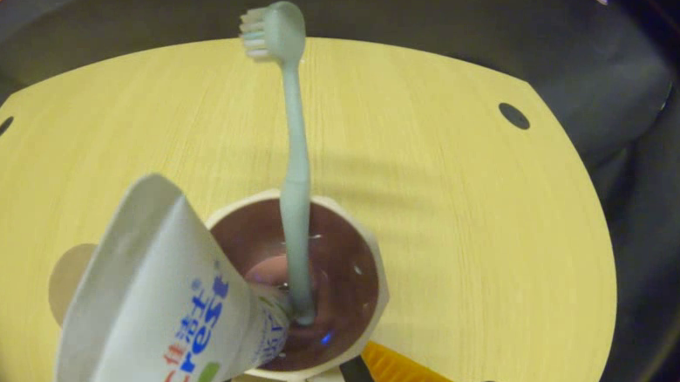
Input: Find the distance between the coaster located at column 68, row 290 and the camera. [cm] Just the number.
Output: 13.8
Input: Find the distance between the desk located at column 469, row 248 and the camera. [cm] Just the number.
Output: 22.7
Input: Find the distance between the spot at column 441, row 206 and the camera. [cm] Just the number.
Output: 24.6
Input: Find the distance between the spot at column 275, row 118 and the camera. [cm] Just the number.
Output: 27.8
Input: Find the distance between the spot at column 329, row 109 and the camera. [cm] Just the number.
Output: 29.5
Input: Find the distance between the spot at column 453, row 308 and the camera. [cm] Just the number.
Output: 19.5
